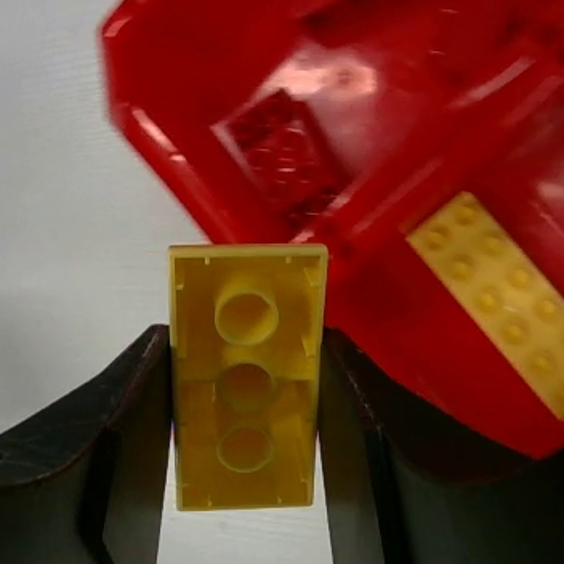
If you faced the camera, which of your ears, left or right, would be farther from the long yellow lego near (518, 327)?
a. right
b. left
a
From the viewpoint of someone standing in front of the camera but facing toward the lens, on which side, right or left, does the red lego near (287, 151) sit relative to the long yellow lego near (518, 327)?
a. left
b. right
b
